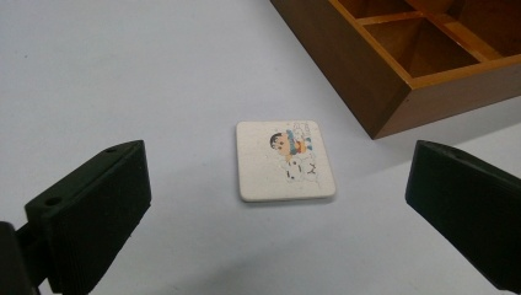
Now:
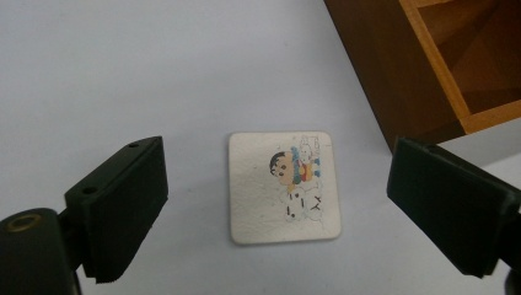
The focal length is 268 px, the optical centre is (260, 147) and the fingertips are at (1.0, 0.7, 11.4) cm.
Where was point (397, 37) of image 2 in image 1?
[353, 45]
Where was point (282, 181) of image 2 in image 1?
[280, 153]
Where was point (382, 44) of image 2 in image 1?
[345, 55]
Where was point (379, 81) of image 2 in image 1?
[348, 83]
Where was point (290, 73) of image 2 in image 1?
[281, 86]
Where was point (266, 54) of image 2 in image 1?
[261, 75]
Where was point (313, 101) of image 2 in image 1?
[301, 103]
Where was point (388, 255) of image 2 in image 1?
[383, 213]
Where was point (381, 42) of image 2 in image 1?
[344, 53]
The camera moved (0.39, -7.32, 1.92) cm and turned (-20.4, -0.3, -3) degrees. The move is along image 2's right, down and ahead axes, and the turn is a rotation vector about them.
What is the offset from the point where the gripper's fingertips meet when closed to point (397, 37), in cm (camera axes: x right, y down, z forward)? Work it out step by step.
Same point in image 1: (353, 45)
Lens distortion: small
Without the rotation = (353, 45) rotated by (20.4, 0.3, 3) degrees = (386, -81)
Parallax in y = -81 - 37 = -118 px
Pixels from centre = -81 - 147 = -228 px
Depth = (focal length · move down - pixels from centre · move ahead) / parallax = (268 · (-7.32) - (-228) · 1.92) / (-118) = (-1961.76 - (-437.76)) / (-118) = -1524 / (-118) = 12.9 cm
Right of the camera = (x - centre x) · depth / focal length = (397 - 260) · 12.9 / 268 = 6.6 cm
Down from the camera = (y - centre y) · depth / focal length = (37 - 147) · 12.9 / 268 = -5.3 cm
From the fingertips = (right, down, depth) - fingertips = (6.6, -5.3, 12.9) - (1.0, 0.7, 11.4) = (5.6, -6.0, 1.5) cm
Would closing now pinch that exact spot? no
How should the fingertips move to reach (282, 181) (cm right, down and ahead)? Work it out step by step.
Same point in image 1: (280, 153)
Lens distortion: small
Without the rotation = (280, 153) rotated by (20.4, 0.3, 3) degrees = (285, 55)
Parallax in y = 55 - 181 = -126 px
Pixels from centre = 55 - 147 = -92 px
Depth = (focal length · move down - pixels from centre · move ahead) / parallax = (268 · (-7.32) - (-92) · 1.92) / (-126) = (-1961.76 - (-176.64)) / (-126) = -1785.12 / (-126) = 14.2 cm
Right of the camera = (x - centre x) · depth / focal length = (282 - 260) · 14.2 / 268 = 1.2 cm
Down from the camera = (y - centre y) · depth / focal length = (181 - 147) · 14.2 / 268 = 1.8 cm
From the fingertips = (right, down, depth) - fingertips = (1.2, 1.8, 14.2) - (1.0, 0.7, 11.4) = (0.2, 1.1, 2.8) cm
Would closing now pinch that exact spot? no
